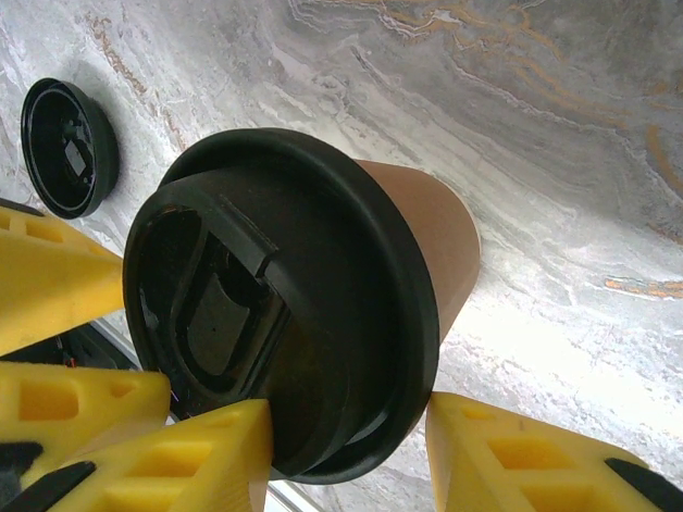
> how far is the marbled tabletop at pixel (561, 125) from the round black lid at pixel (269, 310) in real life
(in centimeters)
The distance from the round black lid at pixel (269, 310) to the marbled tabletop at pixel (561, 125) is 11.5 centimeters.
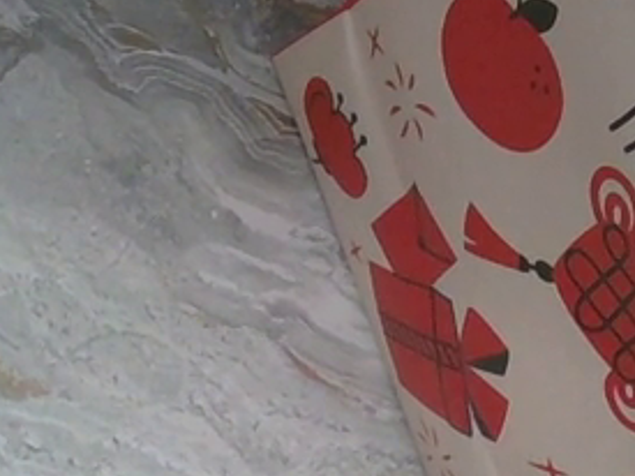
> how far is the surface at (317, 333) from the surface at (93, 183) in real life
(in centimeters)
The distance from the surface at (93, 183) to the surface at (317, 333) is 8.6 centimeters.
